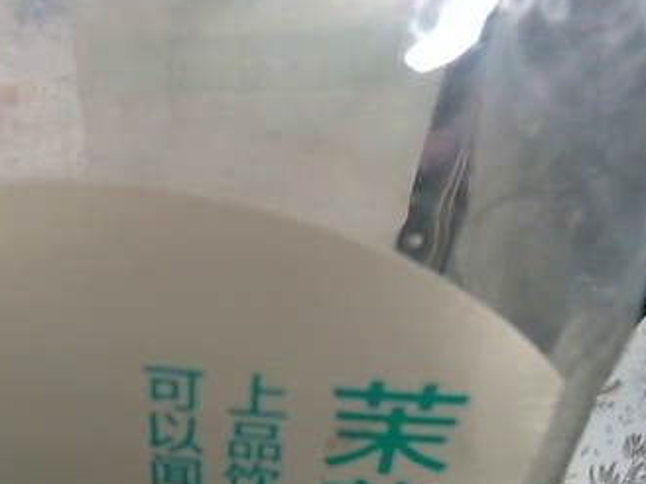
### Where along the depth axis is the surface at column 245, row 479, counting from the camera? Round it.
Roughly 6 cm.

### Is the surface at column 314, row 477 out past 4.7 cm from the camera? Write 1 for yes and 0 for no.
1

### what depth is the surface at column 184, row 412 at
Round it.
Roughly 6 cm.

